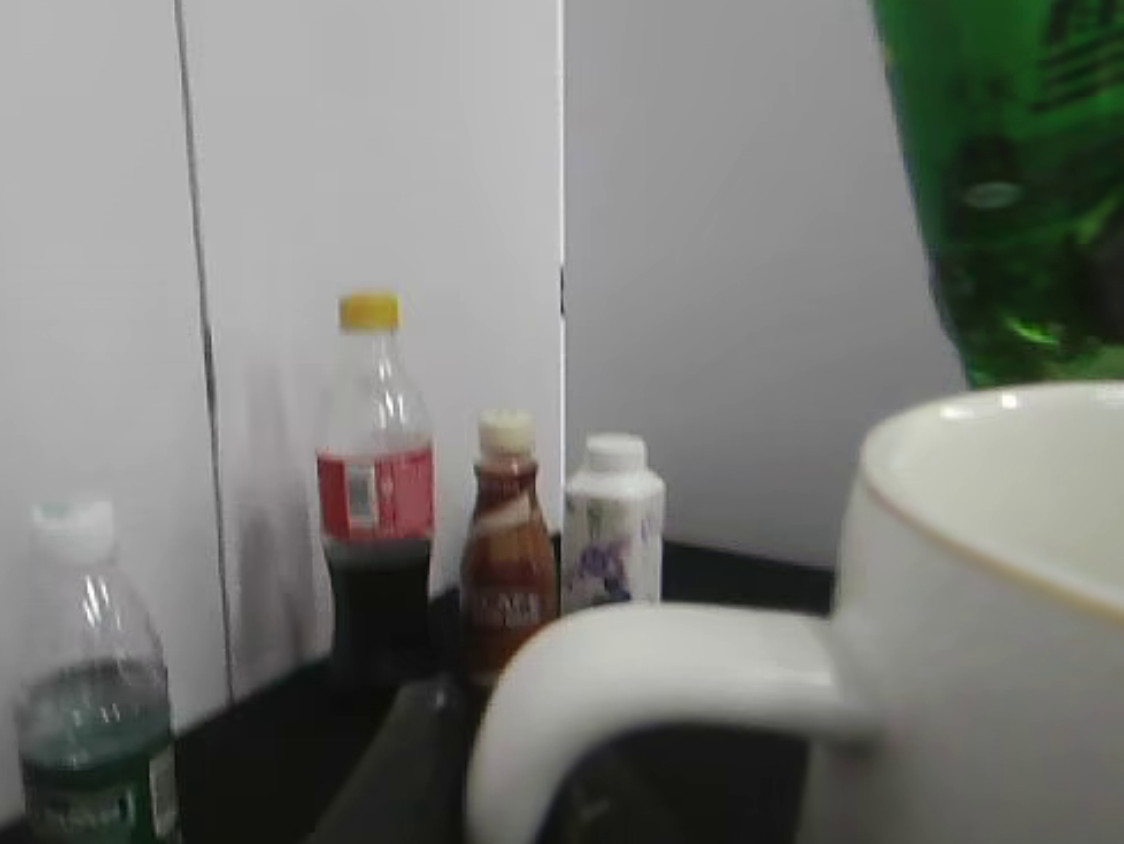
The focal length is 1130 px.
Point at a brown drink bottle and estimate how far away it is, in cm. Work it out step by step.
Location: (506, 553)
Endpoints: (465, 548), (552, 548)
Size in pixels = 552 − 465 = 87 px
Real size ≈ 5.0 cm
Distance from the camera = focal length × real size ÷ size in pixels = 1130 × 5.0 ÷ 87 = 64.9 cm
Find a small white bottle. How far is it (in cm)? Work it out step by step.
Location: (612, 527)
Endpoints: (563, 521), (664, 526)
Size in pixels = √((664 − 563)² + (526 − 521)²) = 101 px
Real size ≈ 6.5 cm
Distance from the camera = focal length × real size ÷ size in pixels = 1130 × 6.5 ÷ 101 = 72.7 cm
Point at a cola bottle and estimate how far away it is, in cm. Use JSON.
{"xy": [375, 504], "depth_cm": 57.5}
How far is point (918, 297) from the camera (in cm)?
75.6
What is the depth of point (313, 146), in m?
0.65
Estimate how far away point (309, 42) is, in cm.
63.5
